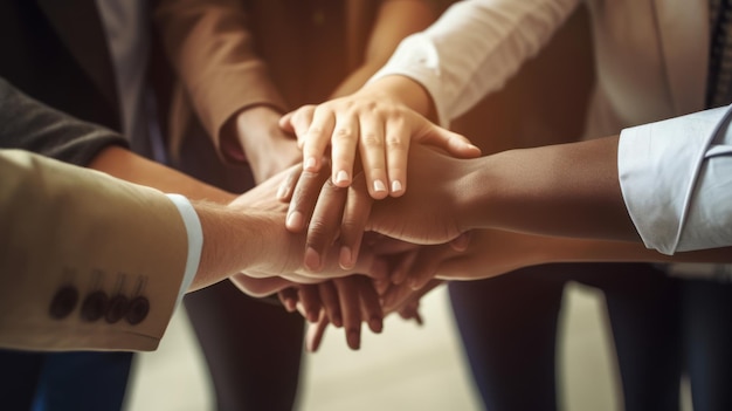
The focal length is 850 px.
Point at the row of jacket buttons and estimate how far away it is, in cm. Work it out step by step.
Location: (99, 306)
Opposite edges: (50, 303), (149, 310)
Span in the image = √((149 − 50)² + (310 − 303)²) = 99 px
True span ≈ 6.0 cm
Depth = focal length × true span / span in the image = 850 × 6.0 / 99 = 51.5 cm
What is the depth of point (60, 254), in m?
0.493
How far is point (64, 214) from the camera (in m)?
0.496
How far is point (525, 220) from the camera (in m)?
0.644
